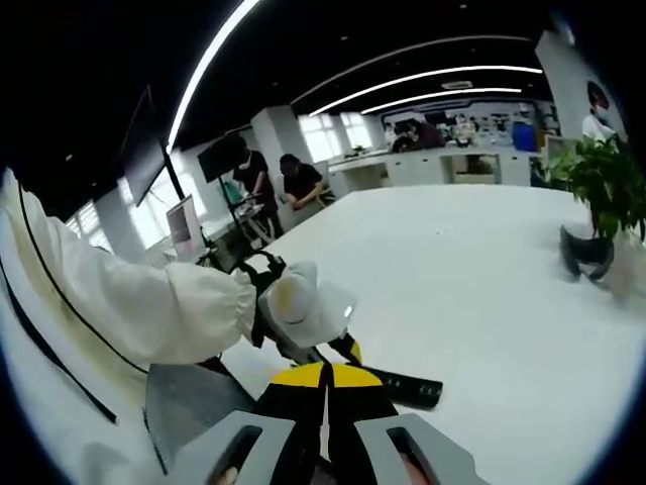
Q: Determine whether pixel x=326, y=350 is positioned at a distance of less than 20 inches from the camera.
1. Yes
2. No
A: 1
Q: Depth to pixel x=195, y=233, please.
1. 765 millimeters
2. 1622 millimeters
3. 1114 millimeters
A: 1
